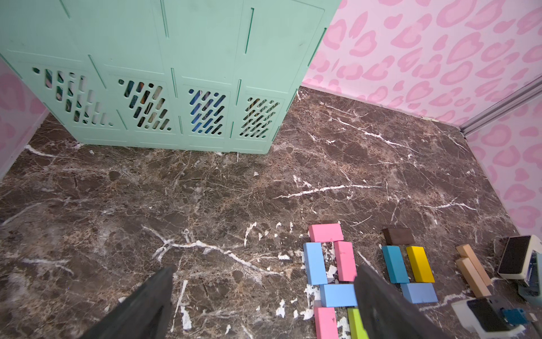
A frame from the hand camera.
Prompt: Along the gripper's pointing direction, how far is the fingertip plane from the red block at (343, 246)? Answer in a sentence.
Response: To be level with the red block at (343, 246), the gripper must still advance 184 millimetres.

Prompt: Shift the hand to face the mint file crate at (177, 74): how much over and up or down? Answer in a sentence.
Response: For the TCP to aim directly at the mint file crate, the required in-plane correction is 106 millimetres left and 80 millimetres up.

Prompt: How far is the dark brown block at (398, 236) beyond where the jaws currently end, along the gripper axis? Answer in a sentence.
Response: The gripper's remaining advance to be level with the dark brown block at (398, 236) is 231 millimetres.

Prompt: In which direction and by how much should the end effector translate sideways to align with the dark brown block at (398, 236)? Answer in a sentence.
Response: The lateral move that lines the hand up with the dark brown block at (398, 236) is 278 millimetres right.

Prompt: Tool tip moves 90 millimetres along its heading. Still short of the mint file crate afterwards? True or false?
Response: true

